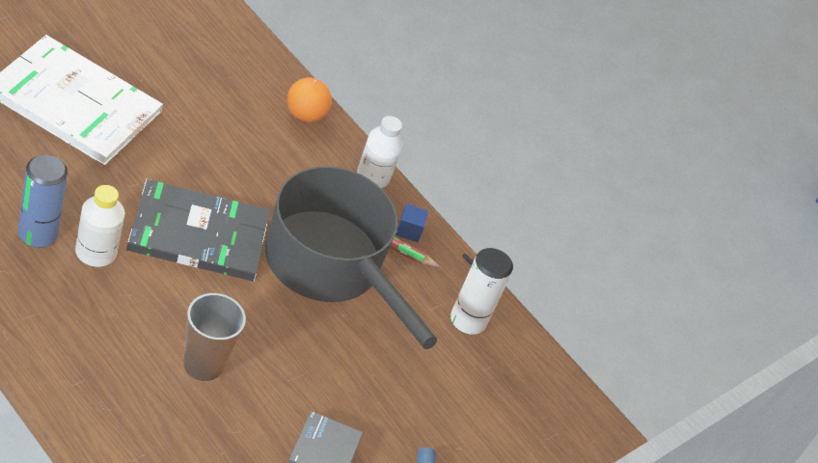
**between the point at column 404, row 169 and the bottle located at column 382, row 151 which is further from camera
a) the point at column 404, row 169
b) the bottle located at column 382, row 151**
a) the point at column 404, row 169

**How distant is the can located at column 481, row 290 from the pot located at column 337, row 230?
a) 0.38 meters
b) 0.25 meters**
b) 0.25 meters

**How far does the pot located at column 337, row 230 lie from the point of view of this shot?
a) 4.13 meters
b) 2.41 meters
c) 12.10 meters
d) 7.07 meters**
b) 2.41 meters

